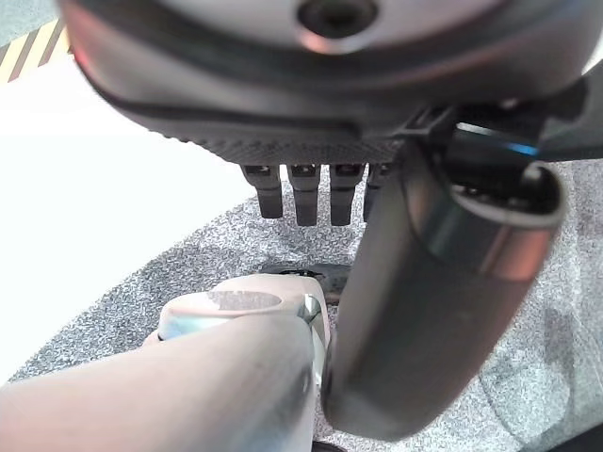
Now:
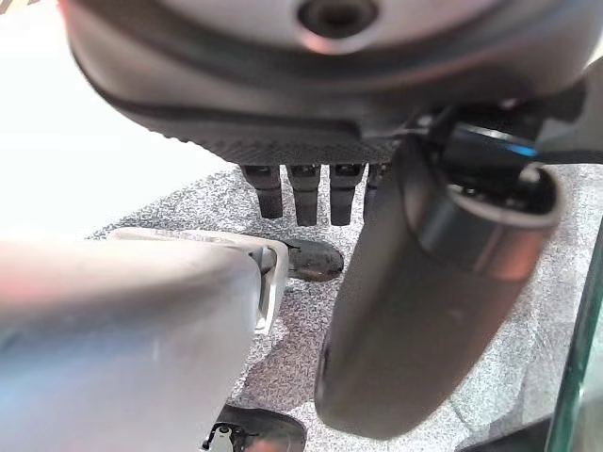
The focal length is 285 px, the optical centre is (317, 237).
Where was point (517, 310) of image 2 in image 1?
[556, 312]
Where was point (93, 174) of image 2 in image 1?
[119, 223]
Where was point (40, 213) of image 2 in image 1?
[73, 265]
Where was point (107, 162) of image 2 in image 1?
[131, 209]
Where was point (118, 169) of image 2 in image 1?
[141, 215]
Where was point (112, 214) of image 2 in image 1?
[140, 259]
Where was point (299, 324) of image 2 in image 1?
hidden
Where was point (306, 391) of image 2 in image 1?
hidden
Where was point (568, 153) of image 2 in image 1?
on the gripper
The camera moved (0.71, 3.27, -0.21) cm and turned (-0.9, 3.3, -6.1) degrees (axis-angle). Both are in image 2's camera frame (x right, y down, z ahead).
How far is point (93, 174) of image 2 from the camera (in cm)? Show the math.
In image 1: (119, 223)
Lens distortion: small
Corrected for the turn = (119, 223) rotated by (0.9, -3.3, 6.1) degrees = (96, 195)
Disparity in y = 195 - 174 = 21 px
Pixels from centre = 195 - 237 = -42 px
Depth = (focal length * move down - pixels from centre * move ahead) / disparity = (285 * 3.27 - (-42) * (-0.21)) / 21 = (931.95 - 8.82) / 21 = 923.13 / 21 = 44.0 cm
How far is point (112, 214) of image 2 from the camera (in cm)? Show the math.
In image 1: (140, 259)
Lens distortion: small
Corrected for the turn = (140, 259) rotated by (0.9, -3.3, 6.1) degrees = (115, 235)
Disparity in y = 235 - 214 = 21 px
Pixels from centre = 235 - 237 = -2 px
Depth = (focal length * move down - pixels from centre * move ahead) / disparity = (285 * 3.27 - (-2) * (-0.21)) / 21 = (931.95 - 0.42) / 21 = 931.53 / 21 = 44.4 cm
